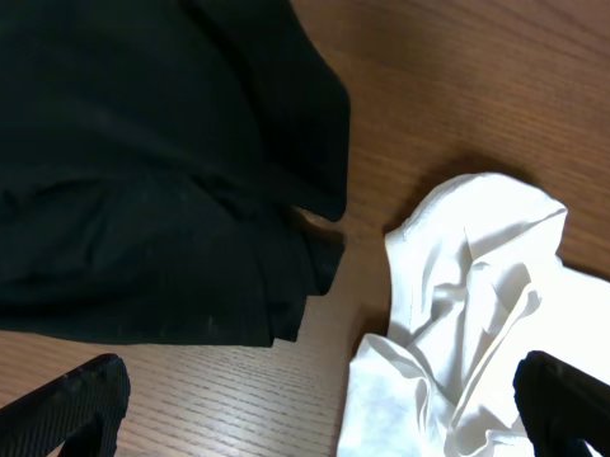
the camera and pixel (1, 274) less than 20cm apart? nope
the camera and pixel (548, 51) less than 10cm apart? nope
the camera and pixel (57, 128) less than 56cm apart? yep
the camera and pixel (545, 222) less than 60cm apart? yep
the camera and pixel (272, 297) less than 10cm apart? nope
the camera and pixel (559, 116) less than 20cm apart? nope
